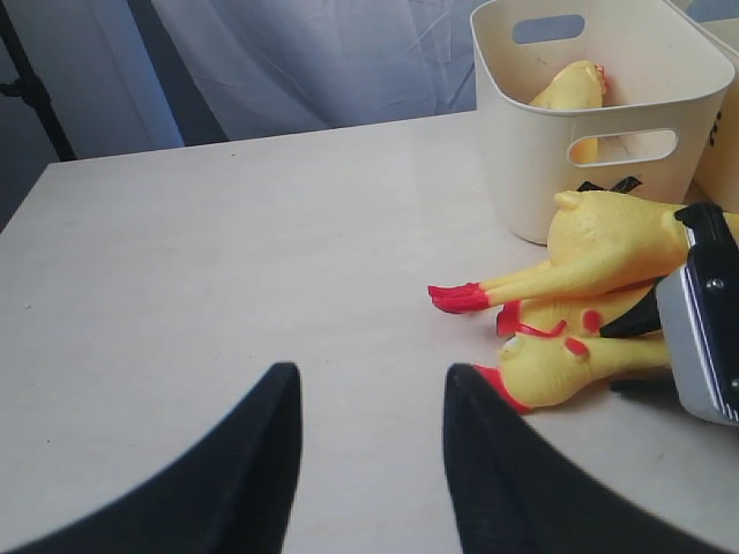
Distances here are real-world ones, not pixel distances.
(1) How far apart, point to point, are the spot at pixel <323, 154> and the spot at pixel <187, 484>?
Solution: 631 mm
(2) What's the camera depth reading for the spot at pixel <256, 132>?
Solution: 1058 mm
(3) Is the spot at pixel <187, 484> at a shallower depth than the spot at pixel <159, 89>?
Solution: Yes
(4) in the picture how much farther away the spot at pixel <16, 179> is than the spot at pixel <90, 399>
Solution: 484 mm
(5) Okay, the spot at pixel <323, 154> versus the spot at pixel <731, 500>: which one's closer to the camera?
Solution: The spot at pixel <731, 500>
